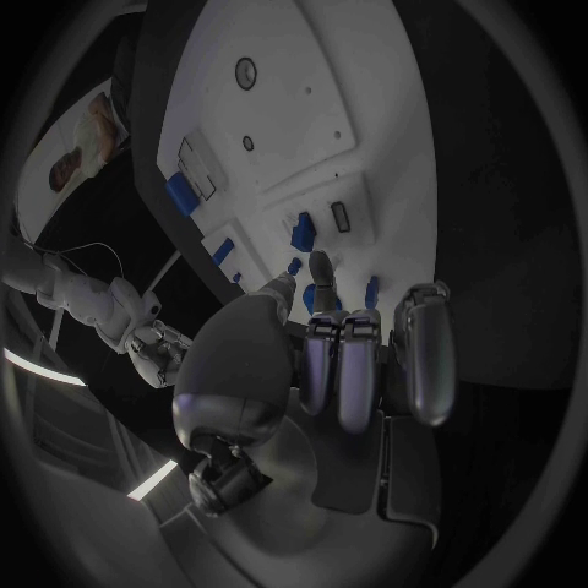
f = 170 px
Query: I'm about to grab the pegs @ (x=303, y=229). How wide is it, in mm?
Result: 21 mm
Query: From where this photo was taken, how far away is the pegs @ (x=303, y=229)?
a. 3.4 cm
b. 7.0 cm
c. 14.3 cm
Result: c. 14.3 cm
